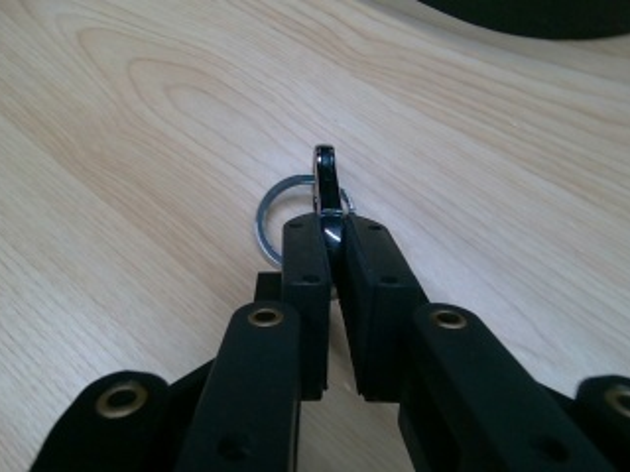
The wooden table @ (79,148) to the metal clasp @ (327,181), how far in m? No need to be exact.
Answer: 0.09 m
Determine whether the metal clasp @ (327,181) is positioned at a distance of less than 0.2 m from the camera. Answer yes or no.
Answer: Yes
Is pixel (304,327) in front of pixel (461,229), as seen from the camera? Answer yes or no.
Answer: Yes
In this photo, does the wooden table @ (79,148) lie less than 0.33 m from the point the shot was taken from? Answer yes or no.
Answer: Yes
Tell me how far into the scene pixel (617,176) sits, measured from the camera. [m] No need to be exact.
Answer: 0.14 m
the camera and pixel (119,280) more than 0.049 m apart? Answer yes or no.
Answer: Yes
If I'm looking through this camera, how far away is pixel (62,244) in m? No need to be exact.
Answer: 0.13 m
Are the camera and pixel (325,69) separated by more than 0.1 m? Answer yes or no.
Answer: Yes
